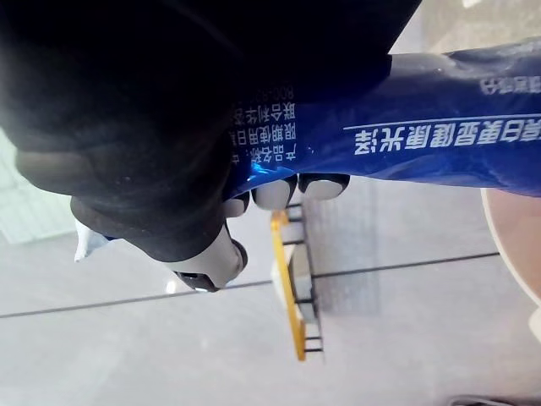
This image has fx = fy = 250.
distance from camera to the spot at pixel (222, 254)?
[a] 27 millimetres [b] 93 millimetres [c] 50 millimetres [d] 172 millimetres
[b]

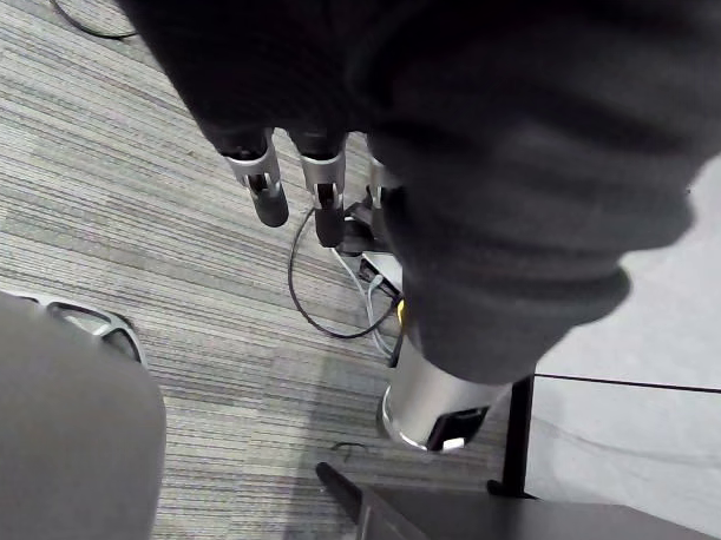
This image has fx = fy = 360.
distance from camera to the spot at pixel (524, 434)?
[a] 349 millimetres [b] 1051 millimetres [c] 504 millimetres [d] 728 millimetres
[d]

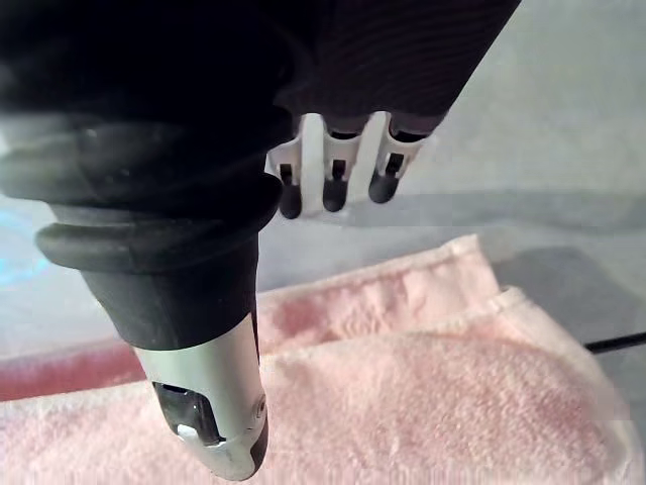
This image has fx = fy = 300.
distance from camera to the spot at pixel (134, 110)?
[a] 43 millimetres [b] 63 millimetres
[a]

